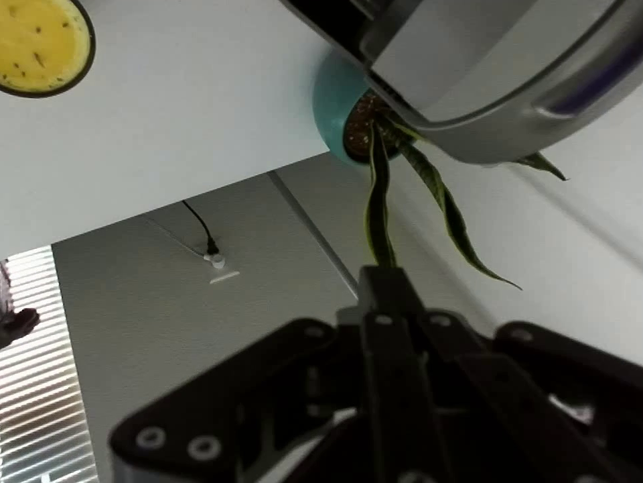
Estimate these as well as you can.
> does the surface at (495, 125) exceed 24 centimeters in distance from the camera
(Y/N)
N.
> Which is farther away in this picture, the surface at (227, 117) or the surface at (422, 68)?
The surface at (227, 117).
> i need the depth for the surface at (468, 80)
In centimeters, please. Roughly is fine.
Approximately 17 centimeters.
> How far is the surface at (359, 134) from me, looking through this camera? In centimeters, please. Roughly is fine.
Approximately 59 centimeters.
> Does the surface at (128, 111) lie beyond 100 centimeters of the camera? (Y/N)
N.
